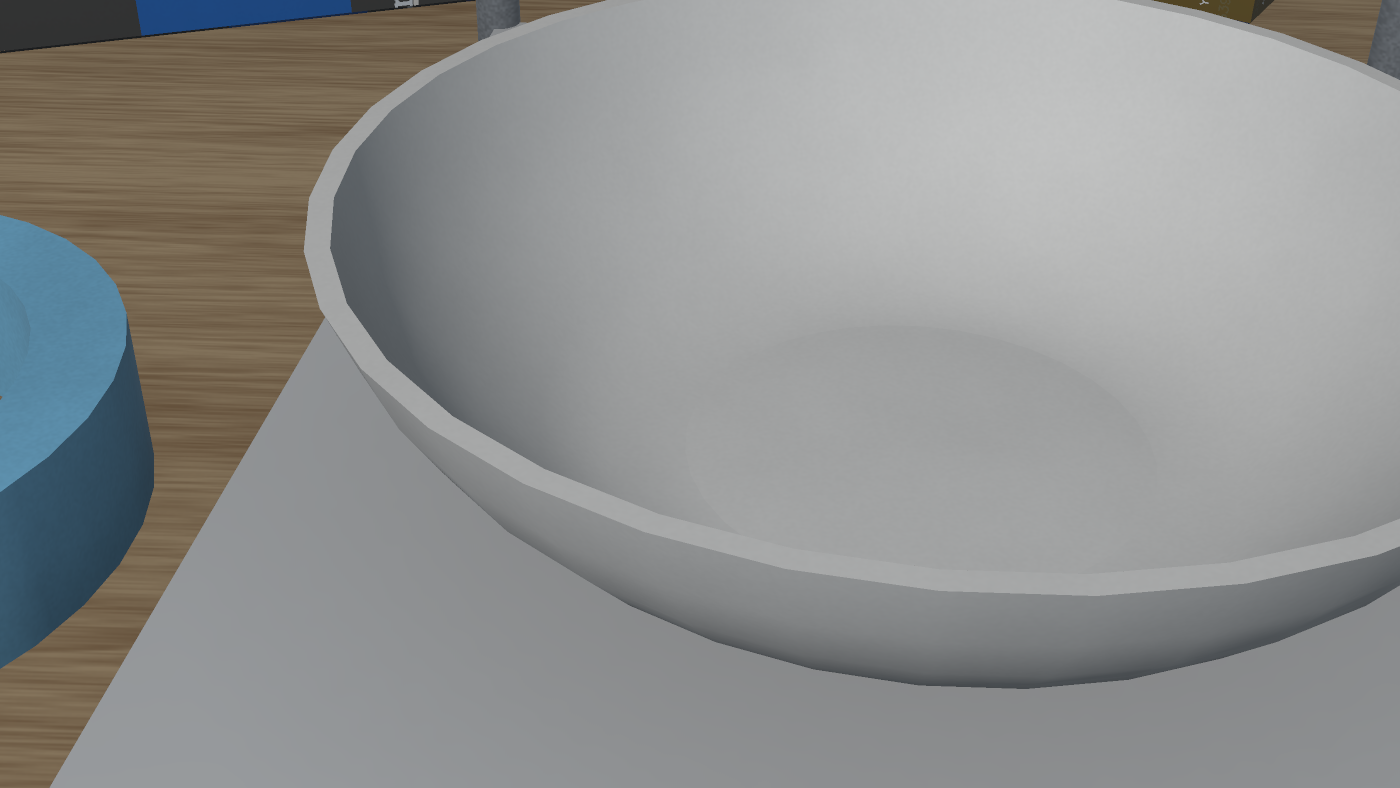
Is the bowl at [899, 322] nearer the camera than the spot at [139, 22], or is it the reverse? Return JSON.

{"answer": "bowl at [899, 322]"}

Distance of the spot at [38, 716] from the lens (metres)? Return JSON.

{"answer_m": 0.212}

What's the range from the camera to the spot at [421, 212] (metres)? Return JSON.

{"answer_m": 0.235}

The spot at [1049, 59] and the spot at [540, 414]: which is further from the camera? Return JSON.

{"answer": "spot at [1049, 59]"}

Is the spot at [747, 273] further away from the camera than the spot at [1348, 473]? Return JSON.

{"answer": true}

